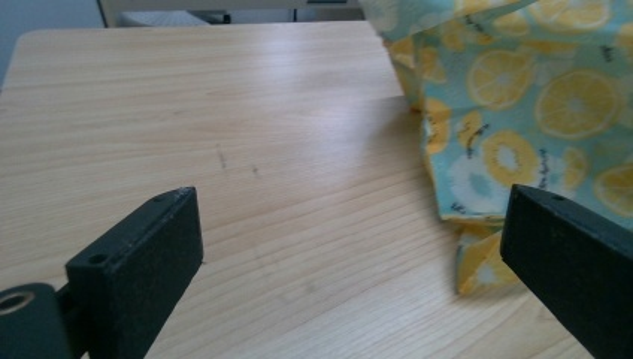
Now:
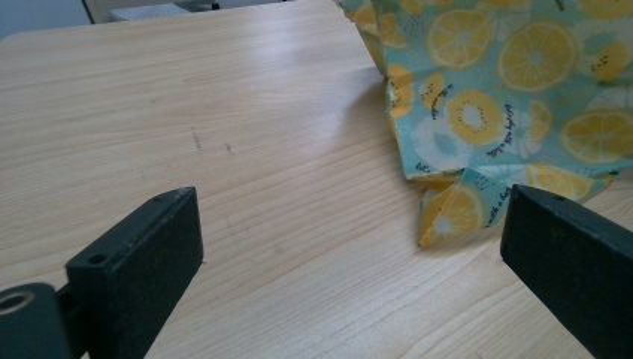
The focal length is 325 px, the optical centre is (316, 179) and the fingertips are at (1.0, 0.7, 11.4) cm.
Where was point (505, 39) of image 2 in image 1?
[545, 84]
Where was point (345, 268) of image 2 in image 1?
[381, 313]
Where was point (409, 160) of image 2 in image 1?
[445, 200]
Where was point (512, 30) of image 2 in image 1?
[553, 76]
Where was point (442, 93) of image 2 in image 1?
[478, 132]
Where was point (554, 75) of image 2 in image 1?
[593, 124]
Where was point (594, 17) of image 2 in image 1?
out of view
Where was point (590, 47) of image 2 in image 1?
out of view
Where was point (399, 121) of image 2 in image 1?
[435, 158]
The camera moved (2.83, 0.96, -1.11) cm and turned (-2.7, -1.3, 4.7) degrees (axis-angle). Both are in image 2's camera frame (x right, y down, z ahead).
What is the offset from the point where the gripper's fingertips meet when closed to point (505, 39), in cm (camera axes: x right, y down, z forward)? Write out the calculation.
Same point in image 1: (545, 84)
Lens distortion: small
Without the rotation = (545, 84) rotated by (2.7, 1.3, -4.7) degrees = (551, 46)
Shift in x = 551 − 505 = 46 px
Pixels from centre = 551 − 316 = 235 px
Depth = (focal length × move right − pixels from centre × move ahead) / shift = (325 × 2.83 − 235 × (-1.11)) / 46 = (919.75 − (-260.85)) / 46 = 1180.6 / 46 = 25.7 cm
Right of the camera ≈ 15.1 cm
Down from the camera ≈ -11.2 cm
Offset = (right, down, depth) − fingertips = (15.1, -11.2, 25.7) − (1.0, 0.7, 11.4) = (14.1, -11.9, 14.3) cm
Between the fingers? no
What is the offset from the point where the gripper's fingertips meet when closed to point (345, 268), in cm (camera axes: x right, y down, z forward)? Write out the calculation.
Same point in image 1: (381, 313)
Lens distortion: small
Without the rotation = (381, 313) rotated by (2.7, 1.3, -4.7) degrees = (398, 290)
Shift in x = 398 − 345 = 53 px
Pixels from centre = 398 − 316 = 82 px
Depth = (focal length × move right − pixels from centre × move ahead) / shift = (325 × 2.83 − 82 × (-1.11)) / 53 = (919.75 − (-91.02)) / 53 = 1010.77 / 53 = 19.1 cm
Right of the camera = (x − centre x) × depth / focal length = (345 − 316) × 19.1 / 325 = 1.7 cm
Down from the camera = (y − centre y) × depth / focal length = (268 − 179) × 19.1 / 325 = 5.2 cm
Offset = (right, down, depth) − fingertips = (1.7, 5.2, 19.1) − (1.0, 0.7, 11.4) = (0.7, 4.5, 7.7) cm
Between the fingers? no
